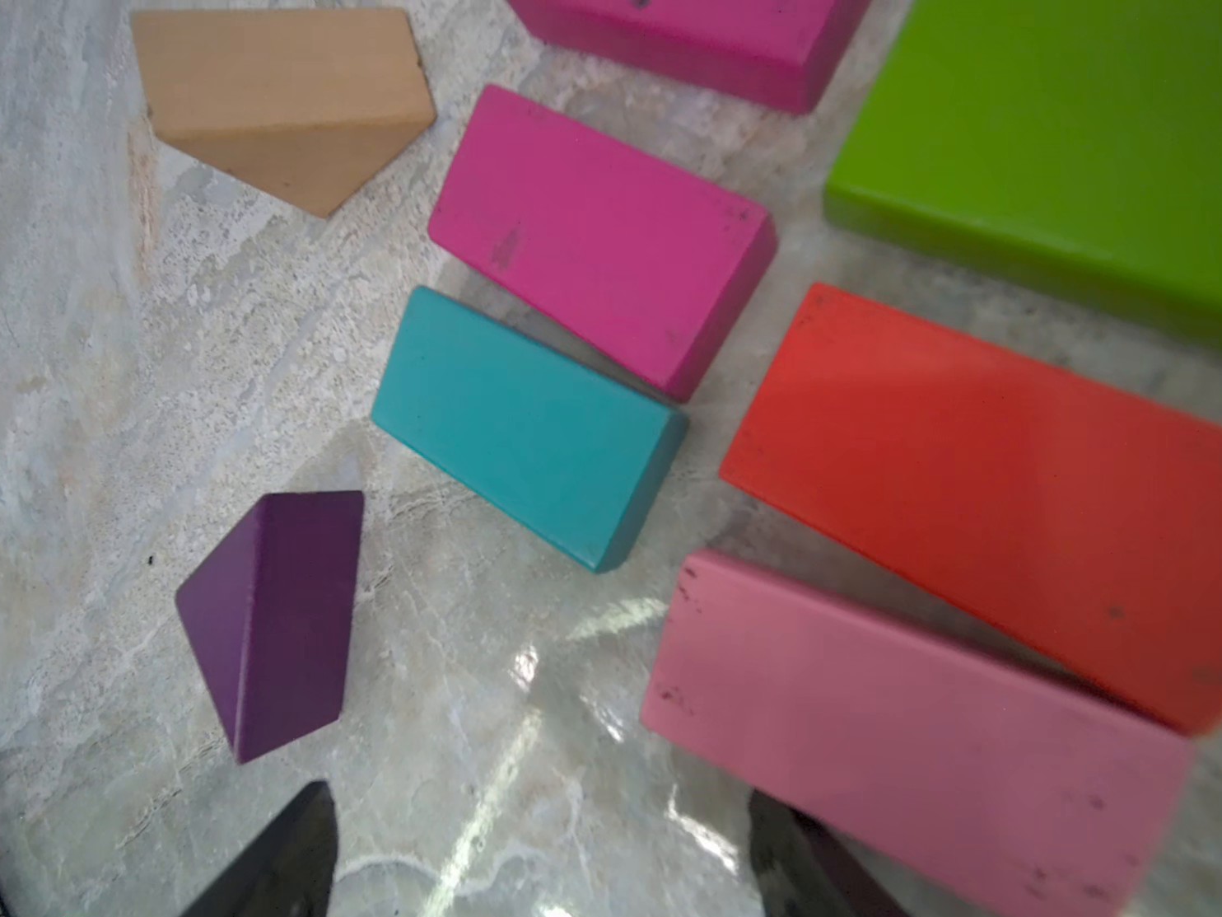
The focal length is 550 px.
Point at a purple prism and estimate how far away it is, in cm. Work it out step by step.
Location: (265, 602)
Edge pixels: (247, 761), (276, 494)
Size in the image = √((276 - 247)² + (761 - 494)²) = 269 px
True size ≈ 5.7 cm
Distance = focal length · true size / size in the image = 550 · 5.7 / 269 = 11.7 cm
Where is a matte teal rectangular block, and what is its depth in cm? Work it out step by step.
Location: (556, 441)
Edge pixels: (484, 497), (555, 351)
Size in the image = √((555 - 484)² + (497 - 351)²) = 162 px
True size ≈ 2.9 cm
Distance = focal length · true size / size in the image = 550 · 2.9 / 162 = 9.8 cm
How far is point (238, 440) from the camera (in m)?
0.167
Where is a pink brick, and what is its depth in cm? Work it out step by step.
Location: (1011, 784)
Edge pixels: (862, 840), (949, 643)
Size in the image = √((949 - 862)² + (840 - 643)²) = 215 px
True size ≈ 3.0 cm
Distance = focal length · true size / size in the image = 550 · 3.0 / 215 = 7.7 cm
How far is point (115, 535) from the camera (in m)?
0.202
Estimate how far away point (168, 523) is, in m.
0.185
